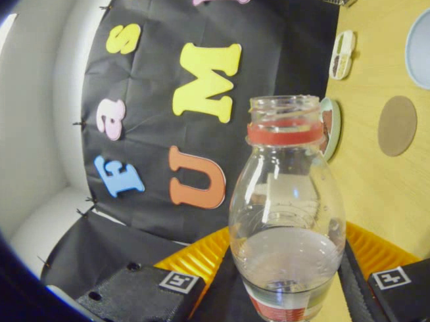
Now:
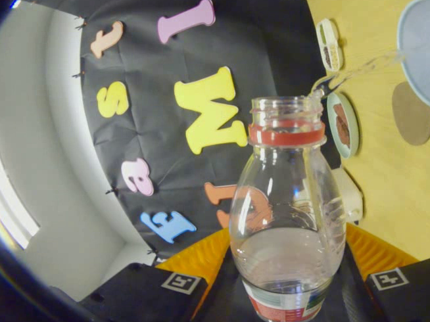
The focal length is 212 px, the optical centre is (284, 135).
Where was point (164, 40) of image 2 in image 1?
[196, 2]
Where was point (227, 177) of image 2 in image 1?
[196, 147]
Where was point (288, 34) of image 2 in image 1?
[309, 35]
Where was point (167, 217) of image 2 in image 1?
[121, 169]
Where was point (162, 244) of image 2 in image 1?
[104, 195]
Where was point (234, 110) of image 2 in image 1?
[229, 85]
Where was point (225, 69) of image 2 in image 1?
[237, 46]
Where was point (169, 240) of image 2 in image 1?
[114, 193]
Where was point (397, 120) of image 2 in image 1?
[378, 130]
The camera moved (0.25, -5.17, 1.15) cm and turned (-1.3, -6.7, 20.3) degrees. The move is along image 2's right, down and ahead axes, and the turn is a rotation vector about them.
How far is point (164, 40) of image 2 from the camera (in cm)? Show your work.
Same point in image 1: (196, 2)
Lens distortion: too large to triangulate
Estimated depth ≈ 69.9 cm
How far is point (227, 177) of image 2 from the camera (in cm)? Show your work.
Same point in image 1: (196, 147)
Lens distortion: too large to triangulate
Estimated depth ≈ 84.4 cm
